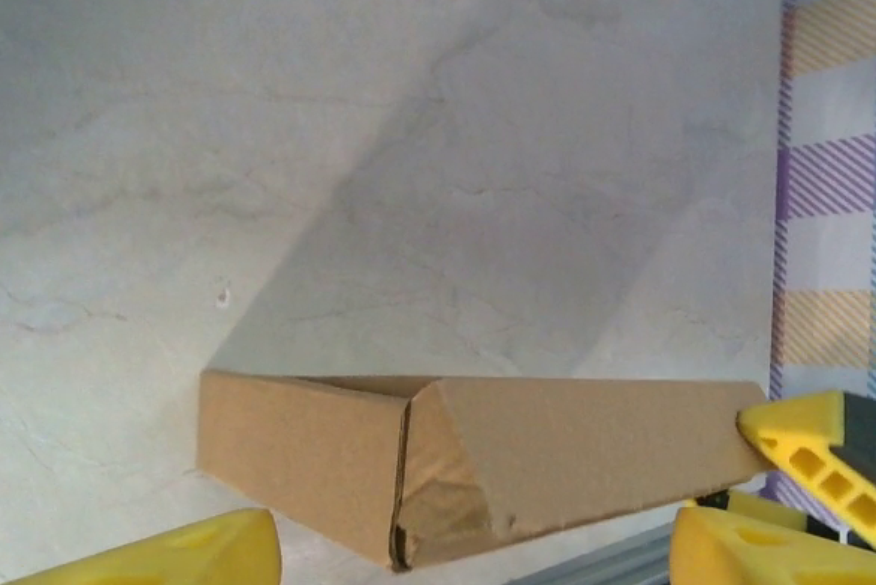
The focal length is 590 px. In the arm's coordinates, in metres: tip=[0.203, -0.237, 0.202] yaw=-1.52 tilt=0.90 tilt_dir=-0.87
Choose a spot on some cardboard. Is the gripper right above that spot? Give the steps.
Cardboard: at (416, 472)
Going straight down, the gripper lands at: (135, 428)
Gap right in the image: about 0.020 m
Gap up in the image: about 0.002 m
Image right, in the arm's axes = (cos(yaw), sin(yaw)) = (cos(-1.52), sin(-1.52)) = (0.051, -0.999)
Image up, in the arm's axes = (-sin(yaw), cos(yaw)) = (0.999, 0.051)
Move = gap right * image right + gap up * image up = 0.020 * (0.051, -0.999) + 0.002 * (0.999, 0.051) = (0.003, -0.020) m
Goal = tip + move = (0.203, -0.237) + (0.003, -0.020) = (0.206, -0.257) m
Distance to move = sqrt(0.003^2 + (-0.020)^2) = 0.02022 m
Lined up (within 0.02 m)? 0.02022 >= 0.02, so no
